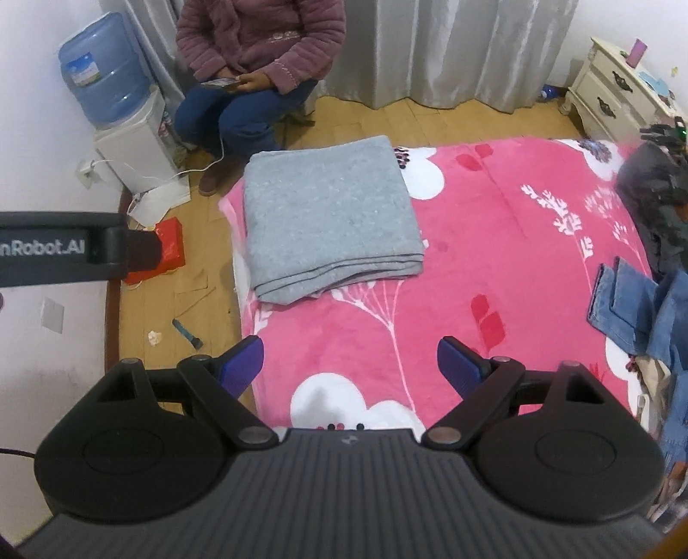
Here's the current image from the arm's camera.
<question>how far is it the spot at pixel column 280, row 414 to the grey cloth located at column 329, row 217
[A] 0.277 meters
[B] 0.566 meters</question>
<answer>[A] 0.277 meters</answer>
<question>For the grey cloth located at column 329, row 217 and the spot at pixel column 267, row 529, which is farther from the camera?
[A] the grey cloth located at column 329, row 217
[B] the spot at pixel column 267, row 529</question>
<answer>[A] the grey cloth located at column 329, row 217</answer>
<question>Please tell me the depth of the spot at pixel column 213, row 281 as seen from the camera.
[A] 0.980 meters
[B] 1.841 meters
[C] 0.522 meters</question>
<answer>[A] 0.980 meters</answer>
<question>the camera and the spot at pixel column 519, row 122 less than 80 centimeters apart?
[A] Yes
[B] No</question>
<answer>[B] No</answer>
